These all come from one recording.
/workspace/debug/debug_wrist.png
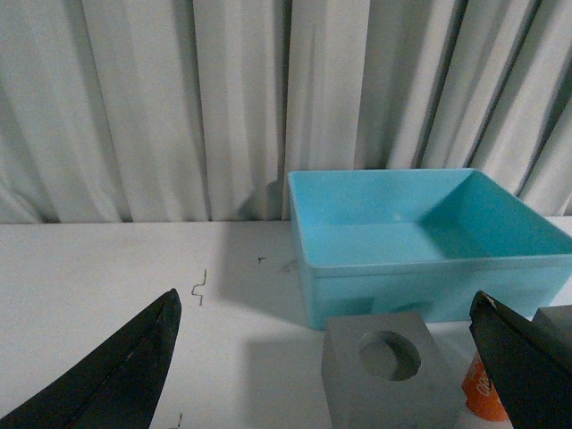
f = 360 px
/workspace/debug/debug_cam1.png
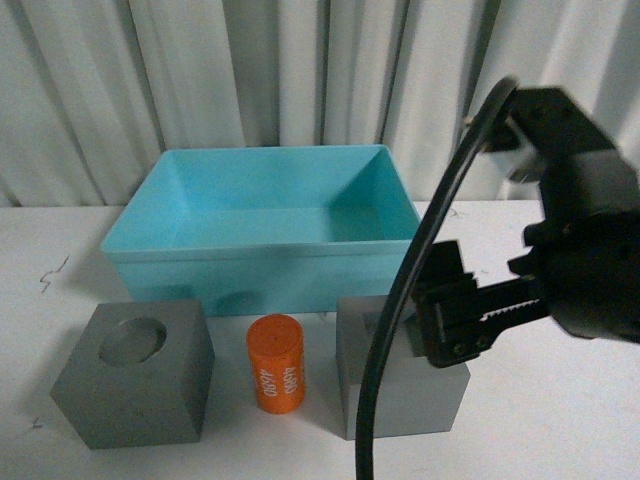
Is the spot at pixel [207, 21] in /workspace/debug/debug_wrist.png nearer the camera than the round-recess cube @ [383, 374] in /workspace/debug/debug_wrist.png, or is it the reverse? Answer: the round-recess cube @ [383, 374] in /workspace/debug/debug_wrist.png
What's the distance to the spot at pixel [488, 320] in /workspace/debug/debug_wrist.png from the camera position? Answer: 0.092 meters
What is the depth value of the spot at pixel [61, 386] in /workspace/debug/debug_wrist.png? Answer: 0.065 meters
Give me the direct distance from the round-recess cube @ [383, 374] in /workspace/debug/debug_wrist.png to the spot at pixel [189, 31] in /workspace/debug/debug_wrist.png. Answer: 0.464 meters
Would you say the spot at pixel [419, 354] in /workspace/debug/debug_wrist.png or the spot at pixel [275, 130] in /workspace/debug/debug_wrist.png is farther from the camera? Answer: the spot at pixel [275, 130] in /workspace/debug/debug_wrist.png
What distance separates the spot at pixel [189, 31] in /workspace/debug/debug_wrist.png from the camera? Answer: 0.468 meters
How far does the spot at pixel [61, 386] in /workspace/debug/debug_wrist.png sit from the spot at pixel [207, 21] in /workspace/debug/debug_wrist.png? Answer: 0.478 meters
